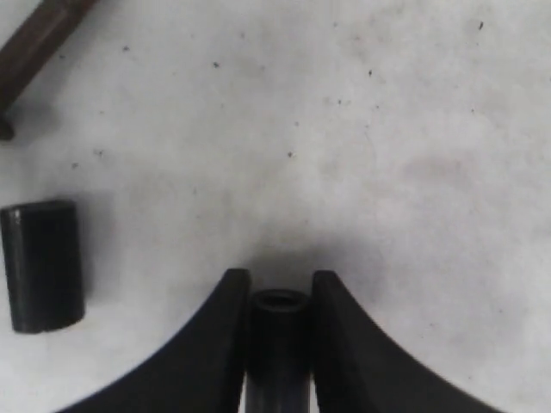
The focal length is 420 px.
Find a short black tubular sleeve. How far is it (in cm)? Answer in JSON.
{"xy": [279, 343], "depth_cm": 10.3}
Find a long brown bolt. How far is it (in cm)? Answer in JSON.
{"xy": [34, 44], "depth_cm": 10.6}
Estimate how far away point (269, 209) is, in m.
0.125
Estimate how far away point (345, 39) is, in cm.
11.8
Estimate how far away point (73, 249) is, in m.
0.115
